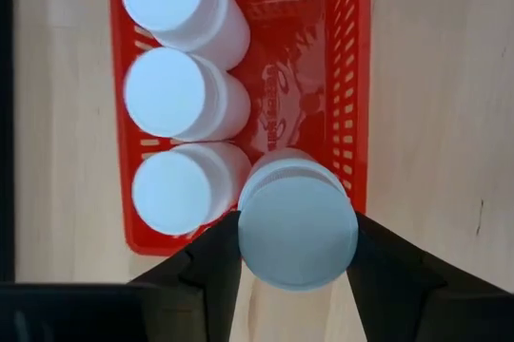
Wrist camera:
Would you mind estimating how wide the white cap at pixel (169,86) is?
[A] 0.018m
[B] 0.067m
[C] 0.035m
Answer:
[C]
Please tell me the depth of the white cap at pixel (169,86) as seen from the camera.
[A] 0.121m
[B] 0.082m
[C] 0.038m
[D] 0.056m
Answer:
[A]
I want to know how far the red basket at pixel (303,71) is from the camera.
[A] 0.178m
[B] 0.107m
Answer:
[A]
